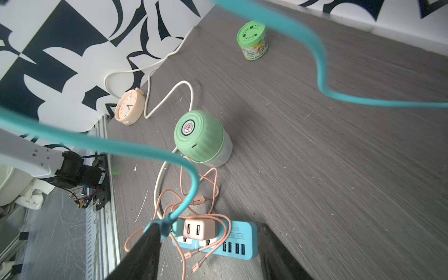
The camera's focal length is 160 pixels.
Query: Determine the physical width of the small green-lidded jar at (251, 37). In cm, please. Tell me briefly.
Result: To grasp the small green-lidded jar at (251, 37), the gripper must open about 6.1 cm.
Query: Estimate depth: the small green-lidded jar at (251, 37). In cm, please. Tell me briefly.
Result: From the lens, the small green-lidded jar at (251, 37) is about 36.2 cm away.
